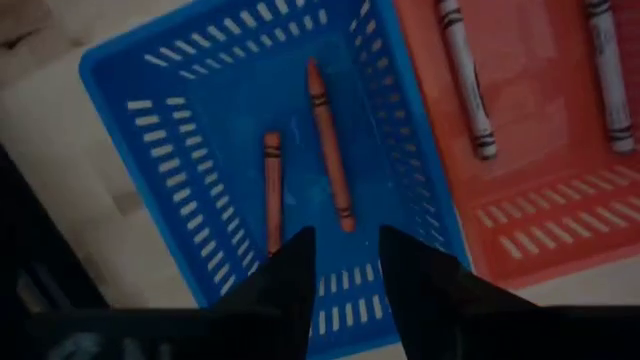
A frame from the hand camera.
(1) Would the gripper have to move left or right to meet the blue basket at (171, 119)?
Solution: left
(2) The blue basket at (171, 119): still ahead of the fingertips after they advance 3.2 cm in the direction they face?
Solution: Yes
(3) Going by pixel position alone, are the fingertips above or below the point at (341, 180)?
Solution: Below
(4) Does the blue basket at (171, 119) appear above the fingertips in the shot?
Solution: Yes
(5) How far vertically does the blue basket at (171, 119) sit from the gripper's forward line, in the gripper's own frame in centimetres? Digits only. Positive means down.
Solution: -3.1
